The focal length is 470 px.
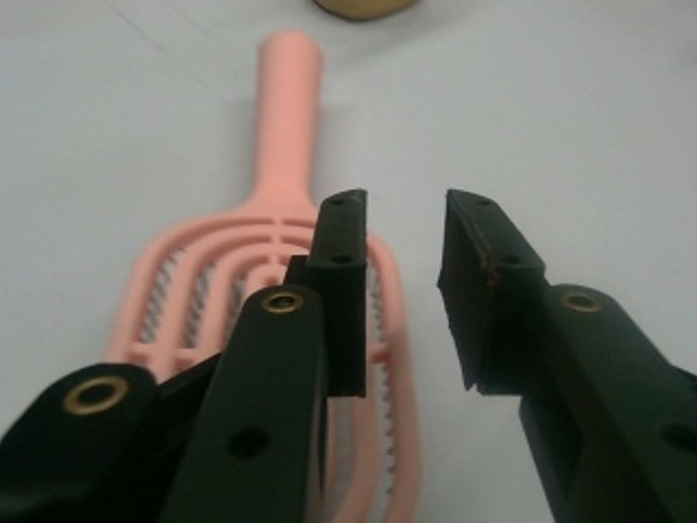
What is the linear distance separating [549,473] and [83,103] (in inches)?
10.43

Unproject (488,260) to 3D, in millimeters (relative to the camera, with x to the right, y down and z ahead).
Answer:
(26, 0, 84)

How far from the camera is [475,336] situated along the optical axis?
0.090m

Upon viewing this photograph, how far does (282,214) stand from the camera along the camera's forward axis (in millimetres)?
163

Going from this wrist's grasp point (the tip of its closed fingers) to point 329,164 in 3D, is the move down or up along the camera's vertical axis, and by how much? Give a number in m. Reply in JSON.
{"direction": "up", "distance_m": 0.040}

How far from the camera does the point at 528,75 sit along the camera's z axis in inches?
10.67

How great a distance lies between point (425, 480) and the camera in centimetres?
13.5

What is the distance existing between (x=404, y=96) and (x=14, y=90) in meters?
0.200

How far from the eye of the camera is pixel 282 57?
0.687ft

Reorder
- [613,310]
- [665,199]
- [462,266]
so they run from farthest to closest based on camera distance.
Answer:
[665,199]
[462,266]
[613,310]

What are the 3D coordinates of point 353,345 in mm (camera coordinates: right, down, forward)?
(1, 15, 87)

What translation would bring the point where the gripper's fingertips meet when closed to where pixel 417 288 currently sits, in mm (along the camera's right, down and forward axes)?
(14, 15, 70)

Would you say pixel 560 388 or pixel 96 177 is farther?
pixel 96 177

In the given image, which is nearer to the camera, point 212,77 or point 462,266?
point 462,266

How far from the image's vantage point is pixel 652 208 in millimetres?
204

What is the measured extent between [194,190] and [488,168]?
13.3cm

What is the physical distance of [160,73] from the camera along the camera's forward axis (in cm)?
26.4

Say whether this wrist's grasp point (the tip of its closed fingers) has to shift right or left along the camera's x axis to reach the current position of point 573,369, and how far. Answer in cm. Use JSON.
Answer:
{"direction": "right", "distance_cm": 1.9}

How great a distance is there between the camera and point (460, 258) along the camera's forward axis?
10.0 centimetres

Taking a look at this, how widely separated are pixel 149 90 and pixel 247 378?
0.774 ft

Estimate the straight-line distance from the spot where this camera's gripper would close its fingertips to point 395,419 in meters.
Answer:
0.042

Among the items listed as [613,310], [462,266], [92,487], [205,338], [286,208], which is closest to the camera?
[92,487]

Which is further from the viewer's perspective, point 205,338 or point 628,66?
point 628,66

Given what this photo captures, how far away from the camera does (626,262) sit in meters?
0.185

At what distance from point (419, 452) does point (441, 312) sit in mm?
70

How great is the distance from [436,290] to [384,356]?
6.2 centimetres

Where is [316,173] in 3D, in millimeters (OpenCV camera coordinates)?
(-14, -40, 216)
